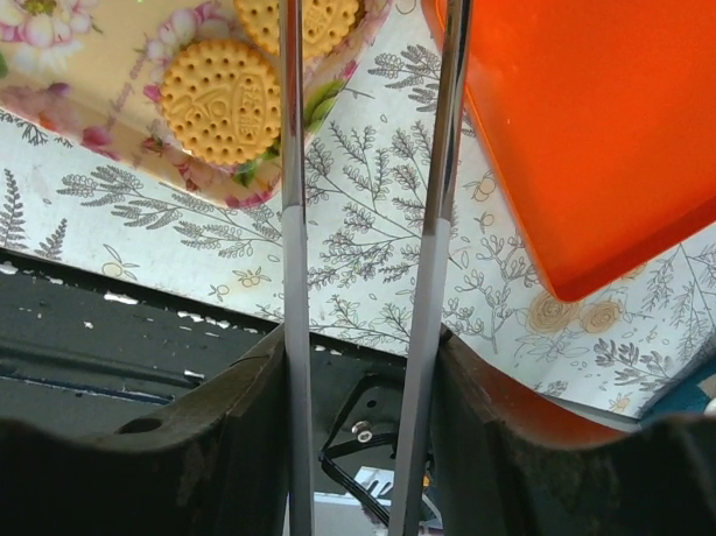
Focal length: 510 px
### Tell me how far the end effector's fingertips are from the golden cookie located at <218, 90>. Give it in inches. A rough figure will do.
5 inches

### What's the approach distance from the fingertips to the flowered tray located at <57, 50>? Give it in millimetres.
100 millimetres

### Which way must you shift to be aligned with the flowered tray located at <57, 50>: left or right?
Left

